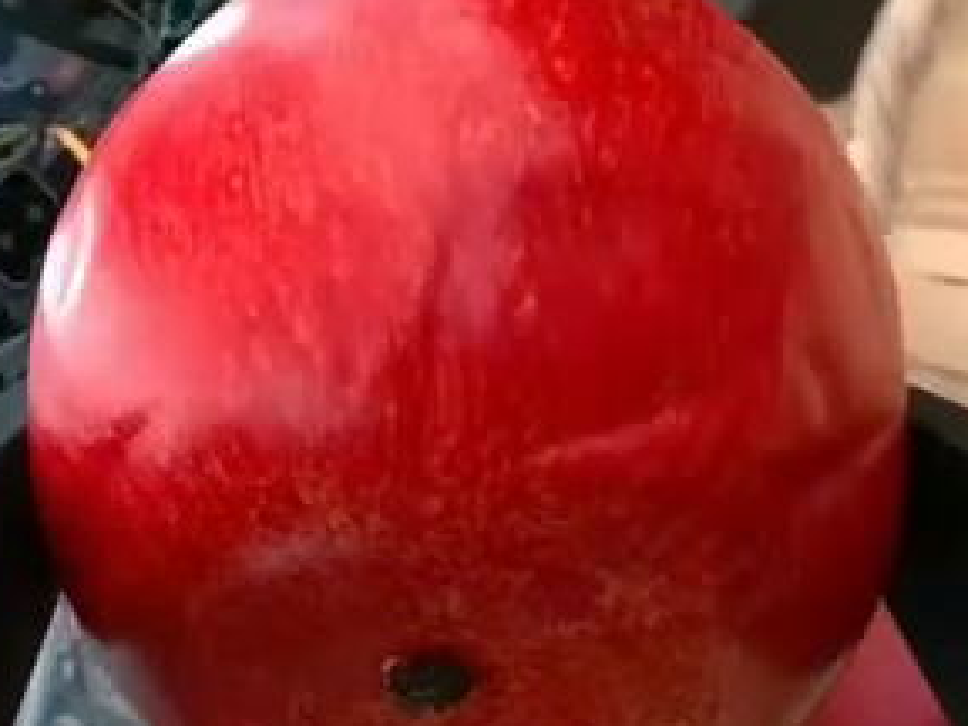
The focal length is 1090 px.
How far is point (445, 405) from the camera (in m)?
0.072
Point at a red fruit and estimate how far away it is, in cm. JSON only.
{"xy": [465, 354], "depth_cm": 7.2}
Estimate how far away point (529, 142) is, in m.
0.075
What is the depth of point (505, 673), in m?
0.077
